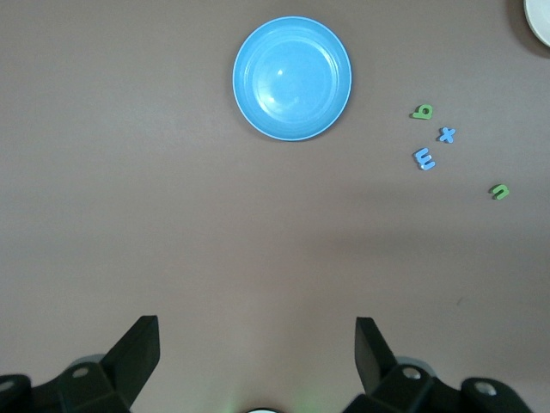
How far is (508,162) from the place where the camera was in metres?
0.594

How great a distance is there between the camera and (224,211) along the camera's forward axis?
62.5 centimetres

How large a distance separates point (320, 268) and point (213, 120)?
0.339 m

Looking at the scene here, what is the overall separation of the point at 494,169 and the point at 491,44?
0.702ft

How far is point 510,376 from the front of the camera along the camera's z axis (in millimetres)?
668

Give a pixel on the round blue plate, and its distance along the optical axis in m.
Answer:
[291, 77], 0.574 m

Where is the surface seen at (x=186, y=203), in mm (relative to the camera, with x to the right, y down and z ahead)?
(-170, -13, 624)

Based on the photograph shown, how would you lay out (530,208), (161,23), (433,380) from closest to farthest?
(433,380) → (161,23) → (530,208)

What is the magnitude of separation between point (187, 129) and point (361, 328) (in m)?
0.536

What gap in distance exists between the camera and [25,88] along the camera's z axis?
0.594m

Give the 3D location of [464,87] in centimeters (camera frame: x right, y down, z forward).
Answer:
(32.5, -21.3, 57.4)

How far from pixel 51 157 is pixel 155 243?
24.9 cm

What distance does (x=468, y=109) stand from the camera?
581 millimetres

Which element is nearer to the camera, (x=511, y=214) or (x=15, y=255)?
(x=511, y=214)

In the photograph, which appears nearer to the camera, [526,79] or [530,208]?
[526,79]

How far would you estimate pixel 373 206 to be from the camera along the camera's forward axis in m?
0.615

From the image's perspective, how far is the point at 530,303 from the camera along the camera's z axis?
2.098 feet

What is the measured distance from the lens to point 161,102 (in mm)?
593
